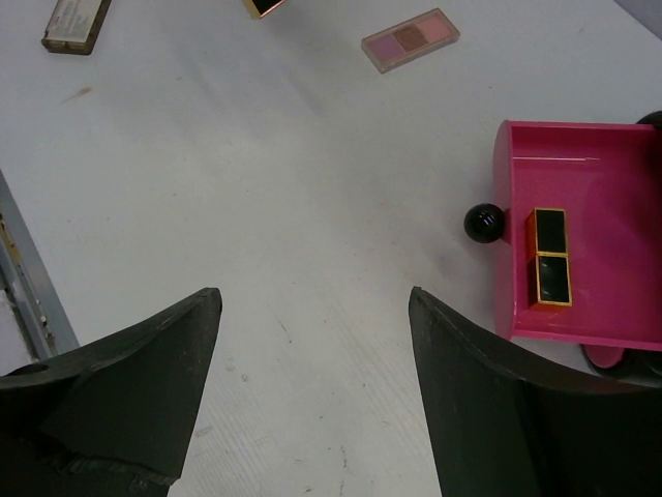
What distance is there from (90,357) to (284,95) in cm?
40.4

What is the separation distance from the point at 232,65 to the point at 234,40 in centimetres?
3.7

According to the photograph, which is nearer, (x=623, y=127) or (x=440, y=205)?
(x=623, y=127)

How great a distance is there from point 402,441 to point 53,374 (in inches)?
11.98

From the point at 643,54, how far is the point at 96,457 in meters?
0.617

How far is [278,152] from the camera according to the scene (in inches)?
16.30

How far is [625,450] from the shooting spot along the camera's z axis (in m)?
0.047

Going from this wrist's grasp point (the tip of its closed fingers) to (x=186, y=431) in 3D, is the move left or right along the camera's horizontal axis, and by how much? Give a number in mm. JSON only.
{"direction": "left", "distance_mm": 36}

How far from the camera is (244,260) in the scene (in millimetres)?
375

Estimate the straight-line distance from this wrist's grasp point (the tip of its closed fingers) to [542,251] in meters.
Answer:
0.211

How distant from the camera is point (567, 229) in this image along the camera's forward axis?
0.964 ft

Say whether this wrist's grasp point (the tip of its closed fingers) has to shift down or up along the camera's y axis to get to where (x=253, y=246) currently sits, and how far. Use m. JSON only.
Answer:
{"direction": "up", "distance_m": 0.024}

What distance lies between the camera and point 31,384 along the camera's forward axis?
0.061 m

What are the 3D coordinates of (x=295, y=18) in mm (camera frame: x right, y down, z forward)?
(-43, -280, 475)

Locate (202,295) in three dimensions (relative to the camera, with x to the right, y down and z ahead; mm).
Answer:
(-43, 13, 133)

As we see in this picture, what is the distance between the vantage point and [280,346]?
1.145 ft

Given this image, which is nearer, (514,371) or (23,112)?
(514,371)

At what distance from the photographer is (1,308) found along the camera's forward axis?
1.162 feet

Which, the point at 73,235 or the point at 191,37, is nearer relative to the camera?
the point at 73,235

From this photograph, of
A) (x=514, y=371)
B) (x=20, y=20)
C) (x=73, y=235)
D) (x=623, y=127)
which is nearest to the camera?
(x=514, y=371)

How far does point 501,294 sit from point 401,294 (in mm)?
95

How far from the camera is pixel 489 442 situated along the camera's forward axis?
0.253ft

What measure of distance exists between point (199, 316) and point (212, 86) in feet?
1.264

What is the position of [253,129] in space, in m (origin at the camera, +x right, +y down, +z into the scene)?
(-0.081, -0.130, 0.423)

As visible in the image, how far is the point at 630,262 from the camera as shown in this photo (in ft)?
0.977

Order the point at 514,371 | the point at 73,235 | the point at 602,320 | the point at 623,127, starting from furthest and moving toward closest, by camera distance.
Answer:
the point at 73,235
the point at 623,127
the point at 602,320
the point at 514,371

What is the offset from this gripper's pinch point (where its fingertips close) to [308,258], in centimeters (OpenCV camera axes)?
(-1.5, -1.3, 22.7)
